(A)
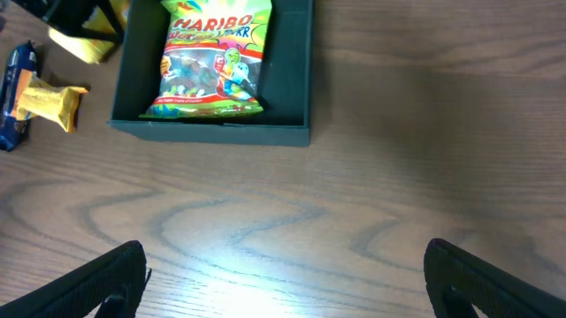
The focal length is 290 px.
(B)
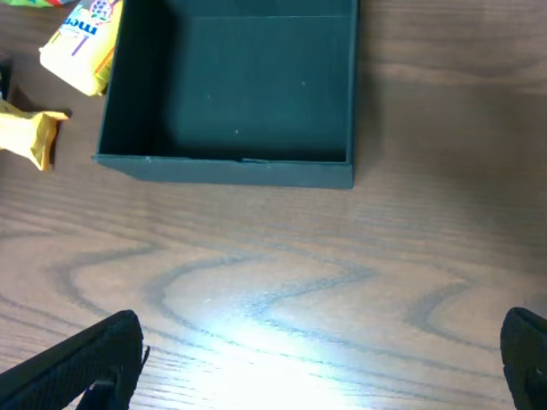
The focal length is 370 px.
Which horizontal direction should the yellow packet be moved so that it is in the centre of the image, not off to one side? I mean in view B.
right
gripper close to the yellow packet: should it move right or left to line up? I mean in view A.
left
